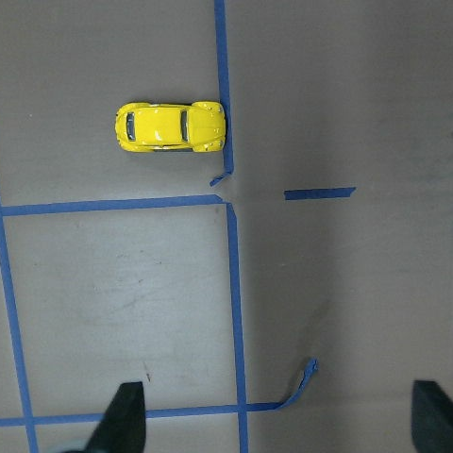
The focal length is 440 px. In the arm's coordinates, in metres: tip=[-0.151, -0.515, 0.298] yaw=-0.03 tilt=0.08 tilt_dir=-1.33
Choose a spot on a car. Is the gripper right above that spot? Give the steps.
Car: at (146, 127)
Spot straight below the gripper: (252, 229)
Gap right in the picture ≈ -0.099 m
Gap up in the picture ≈ 0.105 m
Picture right, in the arm's axes = (cos(yaw), sin(yaw)) = (cos(-0.03), sin(-0.03)) = (1.000, -0.030)
Picture up, in the arm's axes = (-sin(yaw), cos(yaw)) = (0.030, 1.000)
Move = gap right × picture right + gap up × picture up = -0.099 × (1.000, -0.030) + 0.105 × (0.030, 1.000) = (-0.096, 0.108) m
Goal = tip + move = (-0.151, -0.515) + (-0.096, 0.108) = (-0.247, -0.407) m
Distance to move = √((-0.096)² + 0.108²) = 0.144 m
Lined up (within 0.02 m)? 0.144 ≥ 0.02, so no
